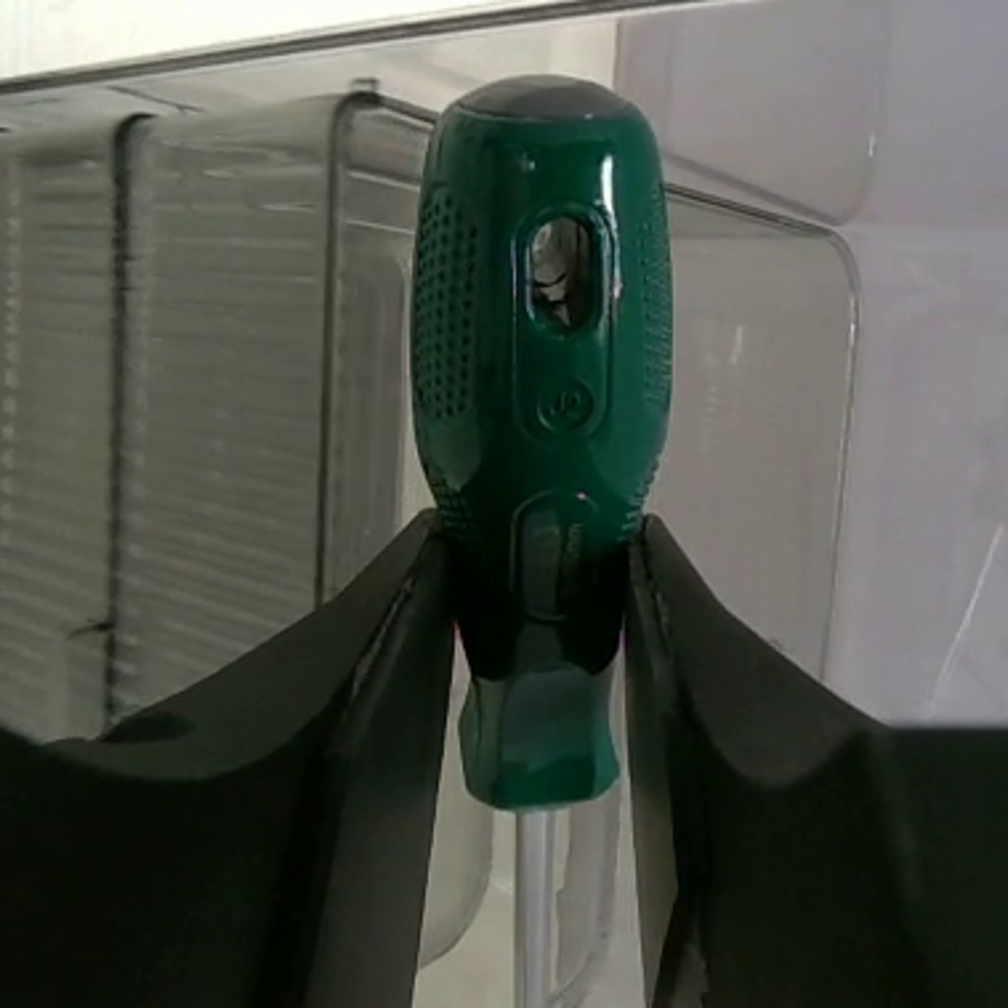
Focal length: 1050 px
1. I'd like the real length of the green-handled screwdriver at (543, 235), please. (in centimeters) Roughly is fine. Return JSON.
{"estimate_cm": 9}
2. Give me the width of the green-handled screwdriver at (543, 235), please. (in centimeters) Roughly is fine. Return JSON.
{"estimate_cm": 3}
3. Depth of the green-handled screwdriver at (543, 235) from the viewer? (in centimeters) Roughly is fine. Return JSON.
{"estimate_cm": 11}
